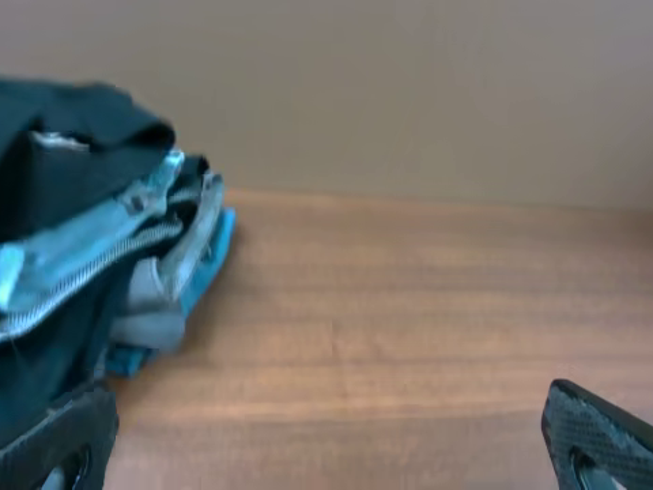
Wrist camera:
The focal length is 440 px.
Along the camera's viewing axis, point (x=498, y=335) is 40.3 centimetres out.
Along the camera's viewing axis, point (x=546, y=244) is 58.3 centimetres out.
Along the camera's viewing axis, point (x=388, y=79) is 56.1 centimetres out.
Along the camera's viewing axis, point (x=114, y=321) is 28.6 centimetres out.
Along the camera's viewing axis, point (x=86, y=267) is 28.0 centimetres out.
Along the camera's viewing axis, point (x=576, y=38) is 56.4 centimetres out.
